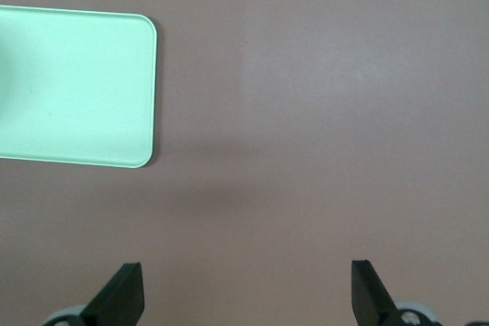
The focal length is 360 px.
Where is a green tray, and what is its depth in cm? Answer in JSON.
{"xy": [65, 76], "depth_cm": 62.1}
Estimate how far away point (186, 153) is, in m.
0.633
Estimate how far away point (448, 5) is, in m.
0.591
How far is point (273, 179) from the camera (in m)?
0.633
